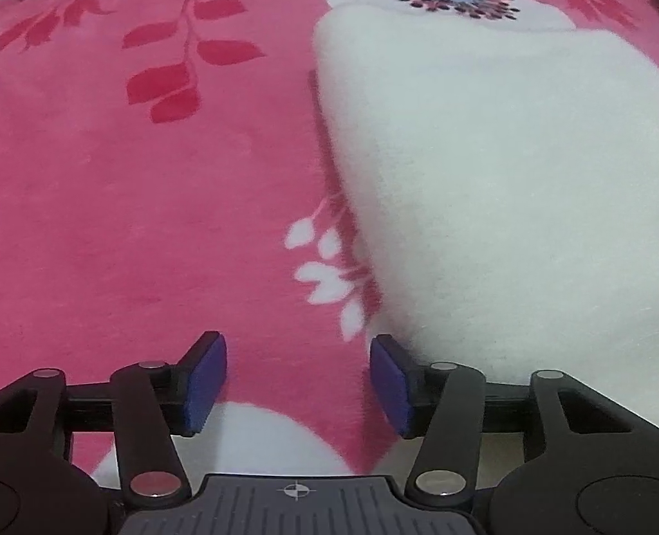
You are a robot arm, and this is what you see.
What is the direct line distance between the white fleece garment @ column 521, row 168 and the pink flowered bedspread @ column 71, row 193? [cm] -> 21
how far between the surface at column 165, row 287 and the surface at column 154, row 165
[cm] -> 8
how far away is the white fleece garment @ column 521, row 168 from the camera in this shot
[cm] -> 16
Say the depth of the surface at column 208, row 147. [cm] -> 25
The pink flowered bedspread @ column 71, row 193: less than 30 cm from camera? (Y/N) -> Y.
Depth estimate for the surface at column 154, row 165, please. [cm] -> 24
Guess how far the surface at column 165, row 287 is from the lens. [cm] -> 19
